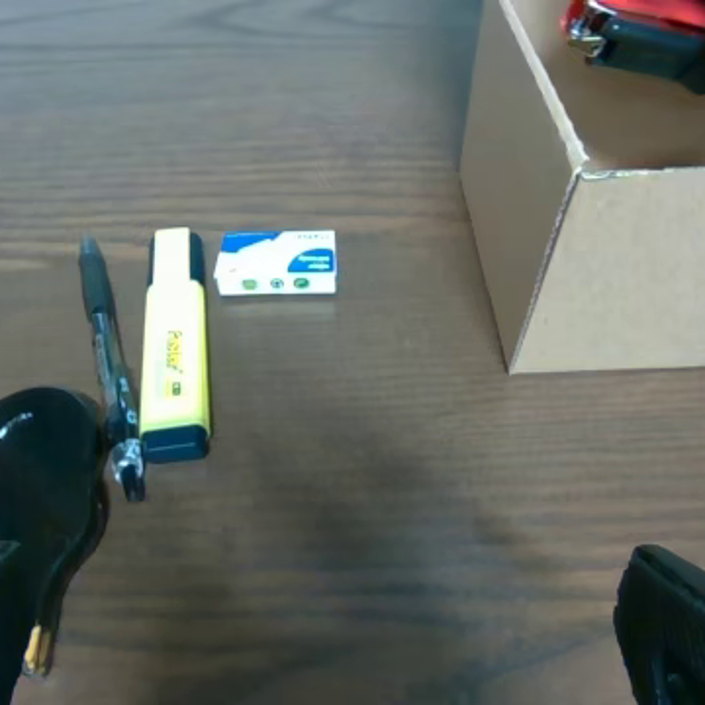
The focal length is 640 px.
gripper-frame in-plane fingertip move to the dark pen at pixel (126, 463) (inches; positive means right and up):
(-2.7, -2.4)
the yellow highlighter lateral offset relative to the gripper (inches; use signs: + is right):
-2.3
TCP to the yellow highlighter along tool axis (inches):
6.0
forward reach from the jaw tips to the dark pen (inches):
4.5
